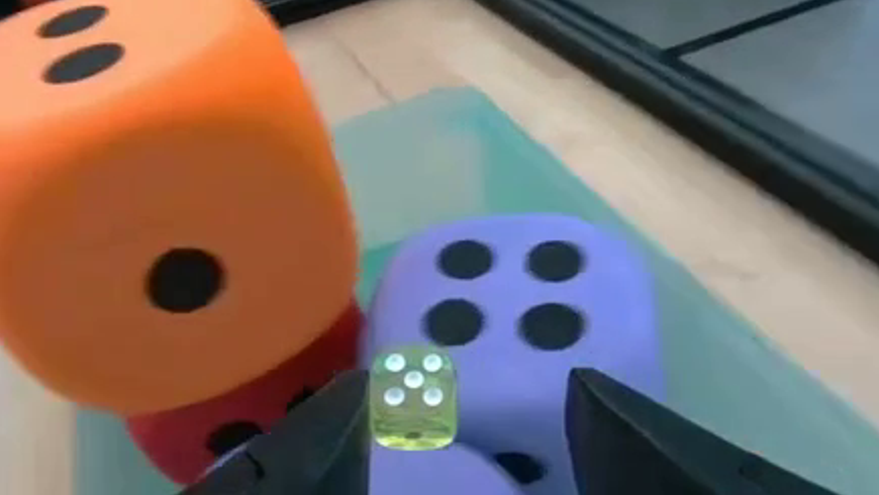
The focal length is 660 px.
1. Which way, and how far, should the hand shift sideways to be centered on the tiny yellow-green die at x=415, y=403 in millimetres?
Left 9mm
